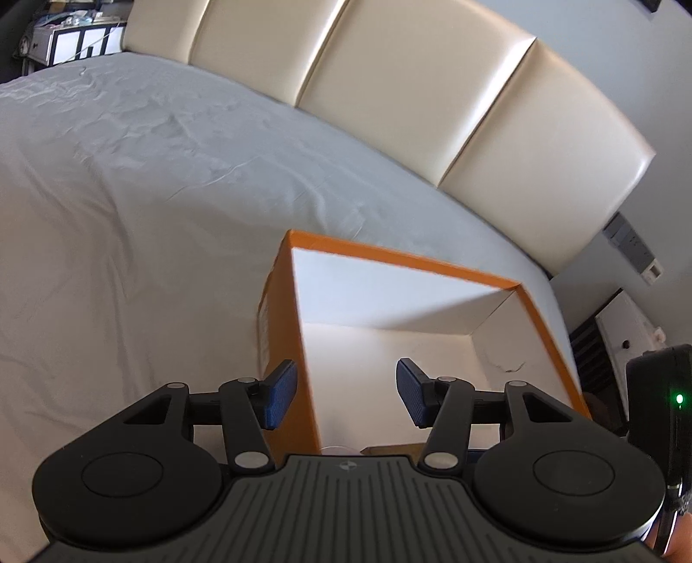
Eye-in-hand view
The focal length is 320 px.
In the depth comparison of the spot at (275, 40) and the white bedsheet at pixel (130, 195), the closer one is the white bedsheet at pixel (130, 195).
The cream padded headboard at pixel (411, 100) appears at a camera distance of 28 inches.
Of the spot at (329, 157) and the spot at (418, 299), the one in front from the camera's view is the spot at (418, 299).
The nearer to the camera, of the spot at (272, 242) and the spot at (504, 114), is the spot at (272, 242).
In camera coordinates, the spot at (404, 322) has a depth of 15 inches.
Measured from the camera, the spot at (524, 359) is 13 inches away.
